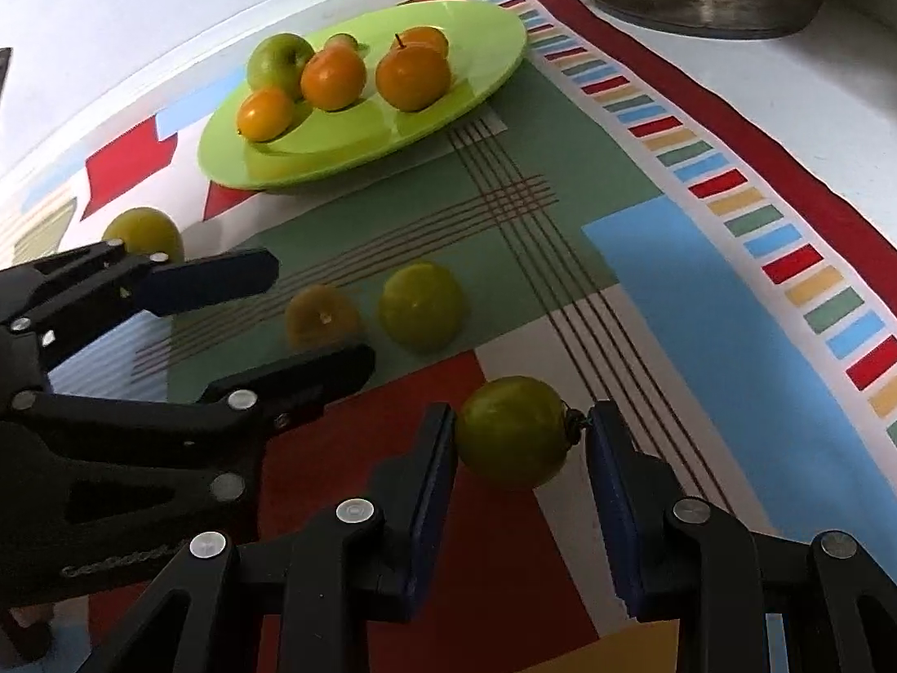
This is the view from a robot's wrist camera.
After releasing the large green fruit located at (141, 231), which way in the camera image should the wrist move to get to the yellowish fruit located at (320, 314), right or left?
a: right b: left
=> a
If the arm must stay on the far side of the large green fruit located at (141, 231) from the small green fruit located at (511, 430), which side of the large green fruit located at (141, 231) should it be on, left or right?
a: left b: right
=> a
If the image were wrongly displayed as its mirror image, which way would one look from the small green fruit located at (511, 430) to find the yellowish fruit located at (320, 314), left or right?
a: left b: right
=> b
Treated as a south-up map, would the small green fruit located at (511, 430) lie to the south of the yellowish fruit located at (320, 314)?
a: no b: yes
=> a
